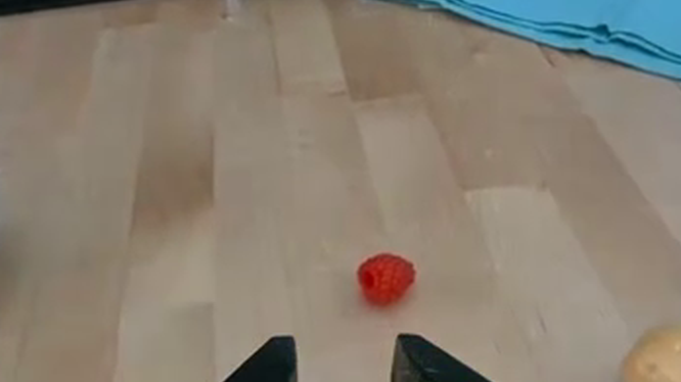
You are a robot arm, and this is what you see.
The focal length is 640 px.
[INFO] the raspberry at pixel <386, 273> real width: 2.5 centimeters
